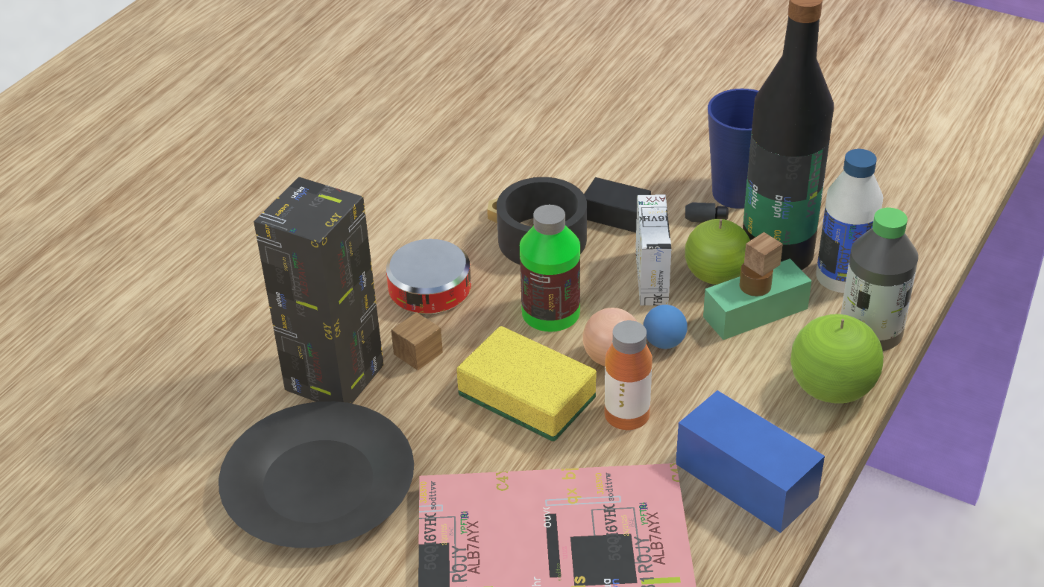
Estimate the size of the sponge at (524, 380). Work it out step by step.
Actual span ≈ 11.8 cm
Edges: (471, 354), (583, 410)
Apparent span = √((583 - 471)² + (410 - 354)²) = 125 px
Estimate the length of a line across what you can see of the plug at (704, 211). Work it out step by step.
Actual span ≈ 4.5 cm
Edges: (685, 211), (727, 213)
Apparent span = √((727 - 685)² + (213 - 211)²) = 42 px
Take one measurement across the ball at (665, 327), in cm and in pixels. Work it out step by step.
Actual span ≈ 4.1 cm
Edges: (665, 305), (665, 348)
Apparent span = 348 - 305 = 43 px
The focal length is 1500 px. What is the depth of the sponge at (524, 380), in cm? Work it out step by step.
Depth = focal length · actual span / apparent span = 1500 · 11.8 / 125 = 141.6 cm
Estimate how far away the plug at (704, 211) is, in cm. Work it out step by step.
Depth = focal length · actual span / apparent span = 1500 · 4.5 / 42 = 160.7 cm
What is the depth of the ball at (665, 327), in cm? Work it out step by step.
Depth = focal length · actual span / apparent span = 1500 · 4.1 / 43 = 143.0 cm
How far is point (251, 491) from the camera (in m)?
1.324
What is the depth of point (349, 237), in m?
1.312
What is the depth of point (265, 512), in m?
1.307
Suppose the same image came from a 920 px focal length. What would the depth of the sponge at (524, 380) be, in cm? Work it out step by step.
Depth = focal length · actual span / apparent span = 920 · 11.8 / 125 = 86.8 cm
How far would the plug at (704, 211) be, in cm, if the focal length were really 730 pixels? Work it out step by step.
Depth = focal length · actual span / apparent span = 730 · 4.5 / 42 = 78.2 cm
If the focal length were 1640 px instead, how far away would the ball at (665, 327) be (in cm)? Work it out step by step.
Depth = focal length · actual span / apparent span = 1640 · 4.1 / 43 = 156.4 cm
